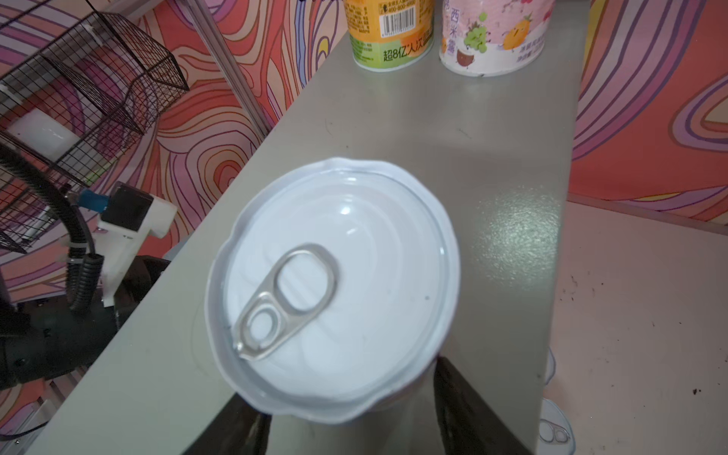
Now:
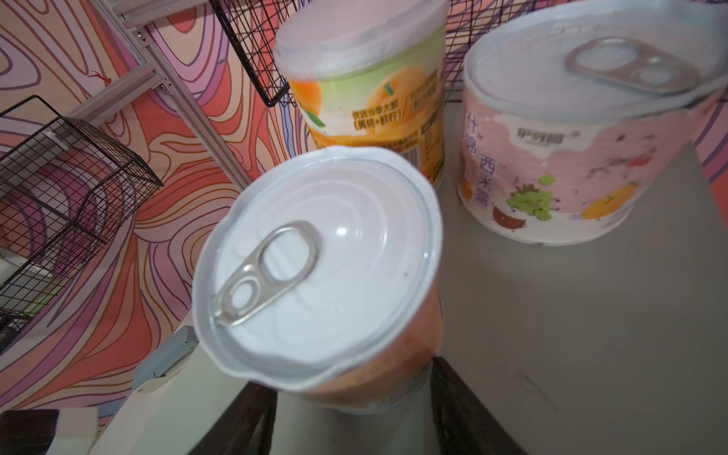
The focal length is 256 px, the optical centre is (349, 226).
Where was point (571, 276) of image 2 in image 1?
[494, 88]
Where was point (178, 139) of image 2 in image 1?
[194, 54]
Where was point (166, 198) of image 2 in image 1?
[183, 112]
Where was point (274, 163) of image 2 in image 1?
[284, 88]
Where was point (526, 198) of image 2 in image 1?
[473, 35]
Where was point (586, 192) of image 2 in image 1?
[503, 25]
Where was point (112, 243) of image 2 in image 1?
[138, 146]
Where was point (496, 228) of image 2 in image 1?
[458, 69]
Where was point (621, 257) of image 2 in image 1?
[523, 78]
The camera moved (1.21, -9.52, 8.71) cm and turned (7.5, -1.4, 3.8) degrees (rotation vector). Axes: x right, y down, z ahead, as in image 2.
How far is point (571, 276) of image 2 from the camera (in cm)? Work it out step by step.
Match in image 1: (494, 88)
Lens distortion: small, but non-square pixels can throw off triangulation
Depth ≈ 10.6 cm
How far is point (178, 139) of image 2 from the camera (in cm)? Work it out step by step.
Match in image 1: (194, 54)
Lens distortion: small, but non-square pixels can throw off triangulation
Depth ≈ 59.0 cm
